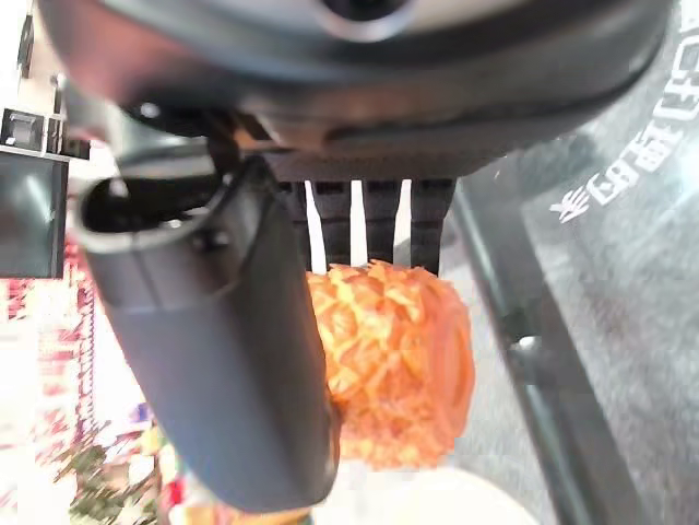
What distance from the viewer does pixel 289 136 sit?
54 millimetres

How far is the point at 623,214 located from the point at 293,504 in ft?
0.853

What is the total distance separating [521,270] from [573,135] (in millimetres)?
107

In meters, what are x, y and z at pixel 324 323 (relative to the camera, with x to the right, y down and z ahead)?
(-0.007, 0.015, 0.098)

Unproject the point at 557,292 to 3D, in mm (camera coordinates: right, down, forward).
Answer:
(160, 15, 253)

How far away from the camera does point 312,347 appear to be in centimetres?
6.8

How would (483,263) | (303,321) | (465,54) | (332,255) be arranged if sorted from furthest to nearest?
(483,263) > (332,255) > (303,321) > (465,54)

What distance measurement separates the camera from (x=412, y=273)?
0.107 m

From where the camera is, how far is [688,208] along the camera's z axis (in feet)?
0.634

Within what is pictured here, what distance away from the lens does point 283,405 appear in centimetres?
6.3

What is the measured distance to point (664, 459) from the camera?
20.0 centimetres

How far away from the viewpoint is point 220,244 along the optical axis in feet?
0.150

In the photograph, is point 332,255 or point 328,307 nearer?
point 328,307

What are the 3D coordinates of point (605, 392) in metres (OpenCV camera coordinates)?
(0.178, 0.083, 0.228)

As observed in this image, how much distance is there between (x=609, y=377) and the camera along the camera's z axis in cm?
22.6

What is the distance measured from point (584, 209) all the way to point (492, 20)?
0.251 metres

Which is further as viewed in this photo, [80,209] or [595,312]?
[595,312]

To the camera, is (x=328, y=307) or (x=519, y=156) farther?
(x=519, y=156)

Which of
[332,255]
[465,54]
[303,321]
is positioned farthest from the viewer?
[332,255]

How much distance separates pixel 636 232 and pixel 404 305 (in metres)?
0.211

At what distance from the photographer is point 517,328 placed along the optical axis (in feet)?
0.898

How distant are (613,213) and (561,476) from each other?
193 mm

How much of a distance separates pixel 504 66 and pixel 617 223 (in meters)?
0.241
